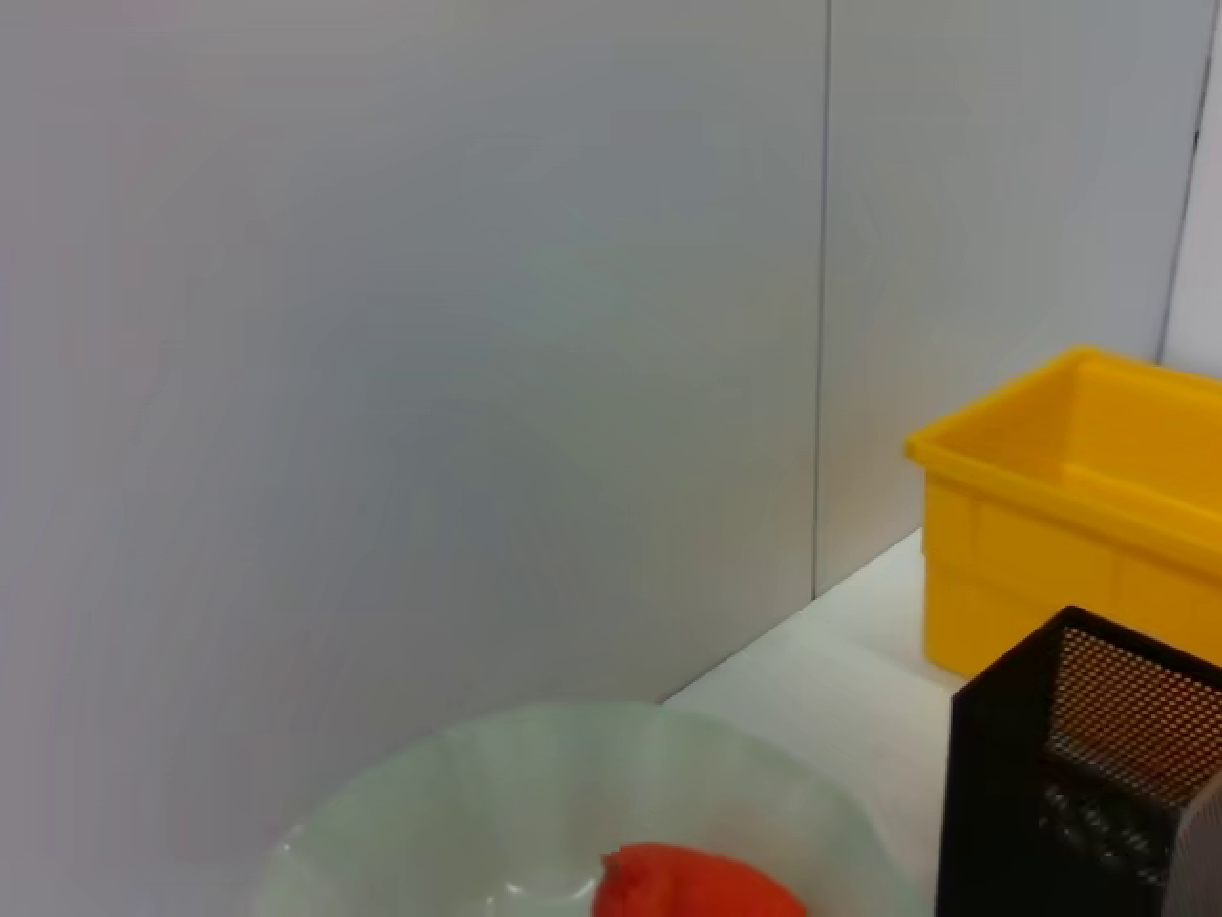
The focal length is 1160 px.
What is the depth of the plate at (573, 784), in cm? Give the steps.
True size: about 18.7 cm
Edge pixels: (316, 810), (862, 810)
Size in pixels = 862 - 316 = 546 px
Depth = focal length * true size / size in pixels = 1160 * 18.7 / 546 = 39.7 cm
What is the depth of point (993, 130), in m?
0.584
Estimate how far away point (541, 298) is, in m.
0.409
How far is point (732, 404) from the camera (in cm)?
50.2
